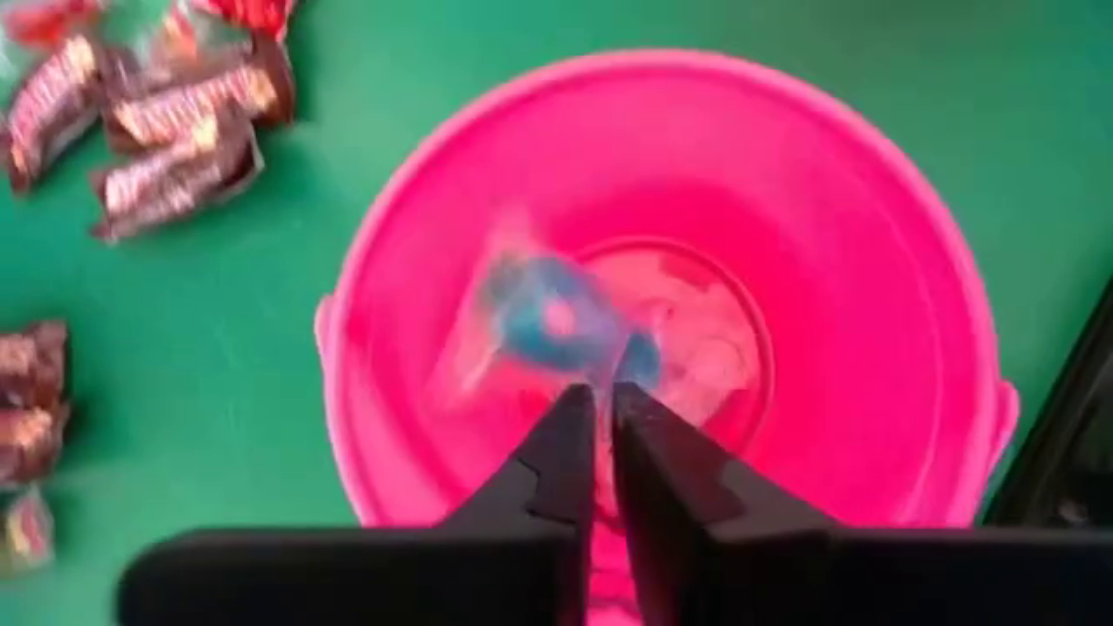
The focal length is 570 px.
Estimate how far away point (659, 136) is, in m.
0.142
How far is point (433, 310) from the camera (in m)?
0.149
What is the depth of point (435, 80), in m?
0.266
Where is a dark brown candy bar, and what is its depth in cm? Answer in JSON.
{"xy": [32, 348], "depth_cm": 27.3}
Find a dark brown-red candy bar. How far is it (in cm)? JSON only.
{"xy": [186, 174], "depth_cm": 25.2}
